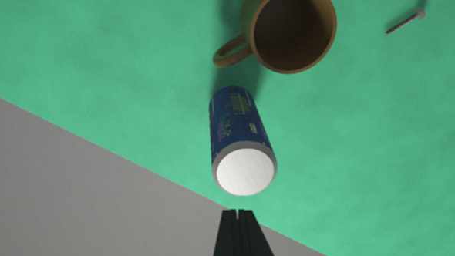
EE-frame vertical error the mug at pixel (281, 35): Up by 31 millimeters.
end effector lateral offset to the can at pixel (239, 143): Right by 12 millimeters.
Wrist camera up/down from the gripper axis toward the bolt at pixel (417, 14): Up.
forward fingertip travel left to the bolt at pixel (417, 14): 242 millimeters.
